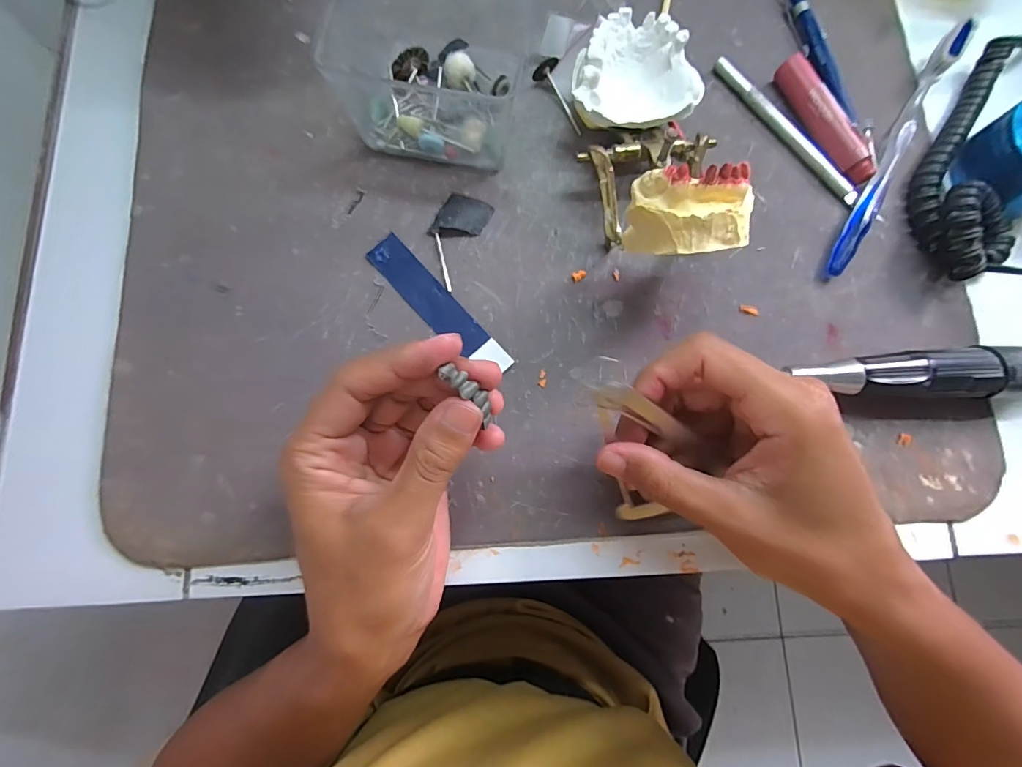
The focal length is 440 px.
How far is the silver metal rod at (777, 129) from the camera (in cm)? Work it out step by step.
Opposite edges: (716, 61), (854, 201)
Physical size across the view ≈ 12.1 cm
Size in pixels = √((854 − 716)² + (201 − 61)²) = 197 px
Depth = focal length × physical size ÷ size in pixels = 440 × 12.1 ÷ 197 = 27.0 cm
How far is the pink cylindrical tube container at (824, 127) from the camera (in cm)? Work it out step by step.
Opposite edges: (782, 63), (867, 181)
Physical size across the view ≈ 8.8 cm
Size in pixels = √((867 − 782)² + (181 − 63)²) = 145 px
Depth = focal length × physical size ÷ size in pixels = 440 × 8.8 ÷ 145 = 26.7 cm
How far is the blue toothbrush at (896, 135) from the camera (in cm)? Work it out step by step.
Opposite edges: (966, 19), (828, 280)
Physical size across the view ≈ 17.7 cm
Size in pixels = √((966 − 828)² + (280 − 19)²) = 295 px
Depth = focal length × physical size ÷ size in pixels = 440 × 17.7 ÷ 295 = 26.4 cm
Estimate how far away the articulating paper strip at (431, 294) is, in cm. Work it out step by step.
Opposite edges: (379, 241), (501, 371)
Physical size across the view ≈ 10.0 cm
Size in pixels = √((501 − 379)² + (371 − 241)²) = 178 px
Depth = focal length × physical size ÷ size in pixels = 440 × 10.0 ÷ 178 = 24.7 cm
